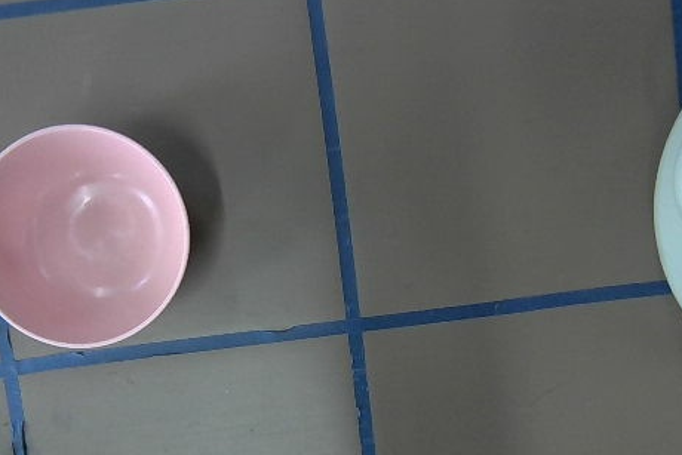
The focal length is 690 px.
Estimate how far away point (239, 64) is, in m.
0.46
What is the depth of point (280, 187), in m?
0.47
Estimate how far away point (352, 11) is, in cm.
45.9
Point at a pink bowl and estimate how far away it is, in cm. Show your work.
Location: (79, 221)
Edge pixels: (77, 125), (77, 347)
Apparent size = 347 − 125 = 222 px
Actual size ≈ 13.4 cm
Depth = focal length × actual size ÷ apparent size = 690 × 13.4 ÷ 222 = 41.6 cm
